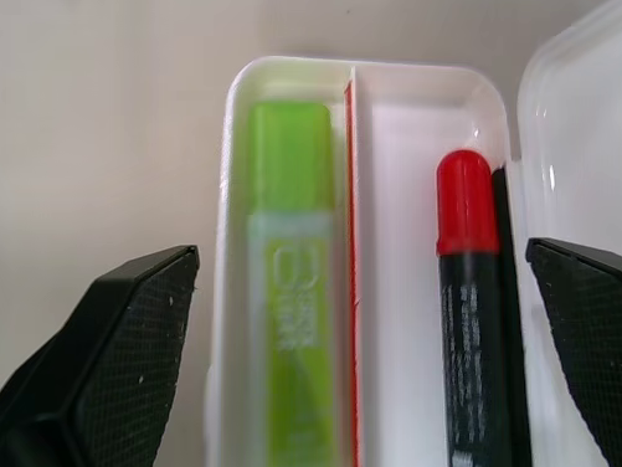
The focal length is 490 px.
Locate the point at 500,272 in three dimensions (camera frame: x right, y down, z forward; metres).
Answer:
(0.051, 0.011, 0.131)

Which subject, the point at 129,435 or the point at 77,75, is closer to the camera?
the point at 129,435

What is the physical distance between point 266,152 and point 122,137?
0.145 feet

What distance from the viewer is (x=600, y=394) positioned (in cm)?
7.6

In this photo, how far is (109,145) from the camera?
14.4cm

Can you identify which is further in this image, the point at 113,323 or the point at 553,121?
the point at 553,121

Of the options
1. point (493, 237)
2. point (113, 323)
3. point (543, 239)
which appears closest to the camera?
point (113, 323)

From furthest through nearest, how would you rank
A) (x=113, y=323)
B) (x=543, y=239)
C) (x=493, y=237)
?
(x=493, y=237) > (x=543, y=239) > (x=113, y=323)

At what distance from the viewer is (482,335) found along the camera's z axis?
0.12 metres

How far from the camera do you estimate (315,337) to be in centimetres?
13.0

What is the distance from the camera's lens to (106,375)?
64mm

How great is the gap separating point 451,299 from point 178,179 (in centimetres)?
8.4

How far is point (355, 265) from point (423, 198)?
1.17 inches

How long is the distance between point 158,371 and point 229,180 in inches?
2.63

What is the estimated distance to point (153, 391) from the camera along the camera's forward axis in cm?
7.9

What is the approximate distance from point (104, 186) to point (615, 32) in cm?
15.4

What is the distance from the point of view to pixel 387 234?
142 mm

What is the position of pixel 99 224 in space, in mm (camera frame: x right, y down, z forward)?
(-59, -3, 139)

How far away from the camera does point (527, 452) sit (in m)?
0.12

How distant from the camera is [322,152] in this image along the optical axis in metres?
0.14

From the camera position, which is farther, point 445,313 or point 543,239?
point 445,313

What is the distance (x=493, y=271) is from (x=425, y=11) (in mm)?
91

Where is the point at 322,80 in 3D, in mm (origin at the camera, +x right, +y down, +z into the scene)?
(3, -46, 146)
